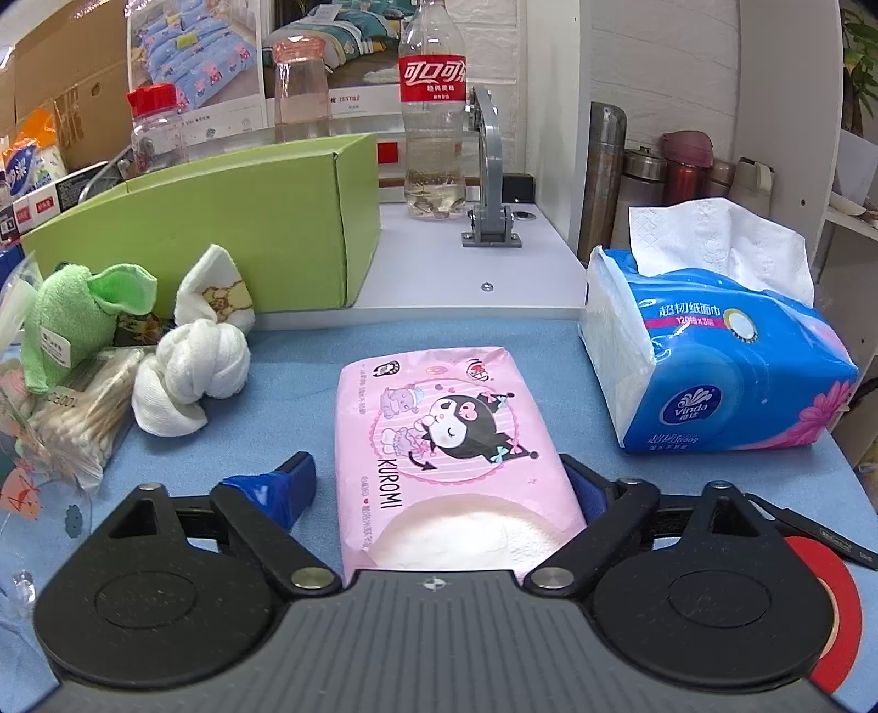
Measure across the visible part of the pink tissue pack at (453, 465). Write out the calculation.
Actual span ~ 6.8 cm
Edges: (336, 472), (559, 459)
Span in pixels = sqrt((559 - 336)**2 + (472 - 459)**2) = 223 px
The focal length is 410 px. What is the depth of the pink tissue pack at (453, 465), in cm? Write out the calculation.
Distance from the camera = focal length * actual span / span in pixels = 410 * 6.8 / 223 = 12.5 cm
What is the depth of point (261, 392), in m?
0.20
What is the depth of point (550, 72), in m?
0.32
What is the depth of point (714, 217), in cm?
15.5
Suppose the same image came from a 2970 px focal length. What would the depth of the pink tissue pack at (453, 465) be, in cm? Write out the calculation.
Distance from the camera = focal length * actual span / span in pixels = 2970 * 6.8 / 223 = 90.6 cm
